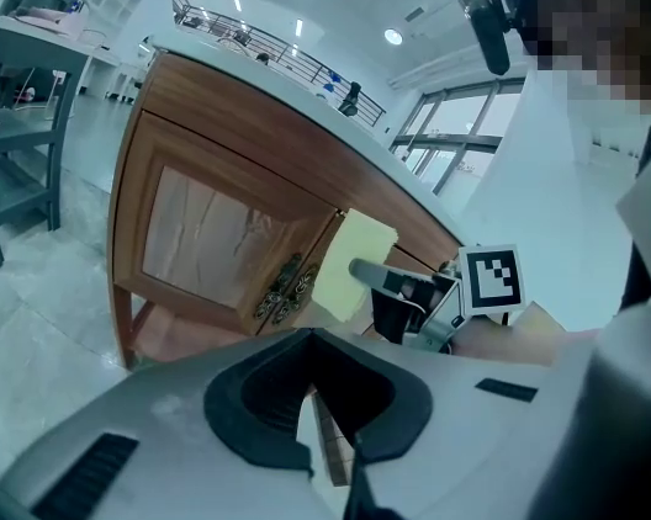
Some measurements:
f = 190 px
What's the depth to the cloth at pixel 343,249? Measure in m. Looks like 0.254 meters.
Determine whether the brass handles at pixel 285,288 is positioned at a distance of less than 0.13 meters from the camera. no
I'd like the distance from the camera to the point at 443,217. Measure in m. Somewhere near 0.278 meters.
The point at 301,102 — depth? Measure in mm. 157 millimeters.
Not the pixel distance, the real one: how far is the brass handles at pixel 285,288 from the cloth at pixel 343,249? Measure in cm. 10.7 centimeters
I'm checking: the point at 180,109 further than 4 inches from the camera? yes
